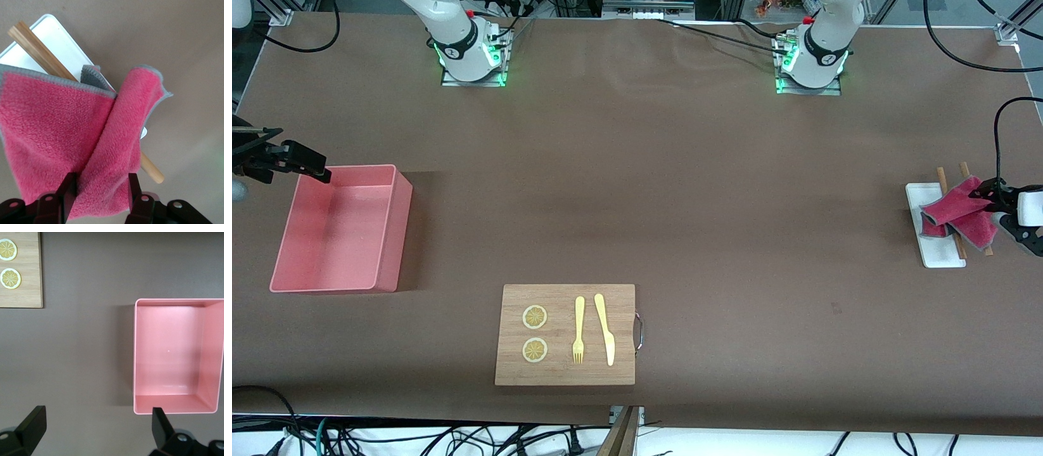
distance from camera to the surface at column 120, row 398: 60.9 centimeters
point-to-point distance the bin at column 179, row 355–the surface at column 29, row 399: 52.0 centimeters
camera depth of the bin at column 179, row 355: 58.4 centimeters
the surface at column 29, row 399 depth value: 60.8 centimeters
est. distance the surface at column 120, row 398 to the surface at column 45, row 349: 29.6 centimeters
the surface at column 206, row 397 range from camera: 55.7 centimeters
